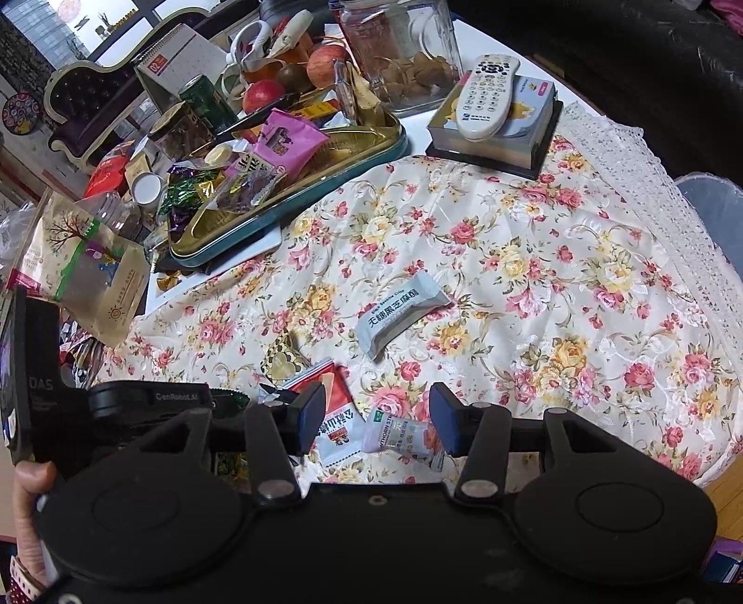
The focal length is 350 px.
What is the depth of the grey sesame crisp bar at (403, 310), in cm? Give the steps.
True size ≈ 8.1 cm
Endpoints: (360, 347), (437, 283)
Size in pixels = sqrt((437 - 360)^2 + (347 - 283)^2) = 100 px
Depth = focal length * true size / size in pixels = 350 * 8.1 / 100 = 28.4 cm
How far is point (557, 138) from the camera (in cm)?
31.3
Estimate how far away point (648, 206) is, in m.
0.24
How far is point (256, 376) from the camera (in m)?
0.31
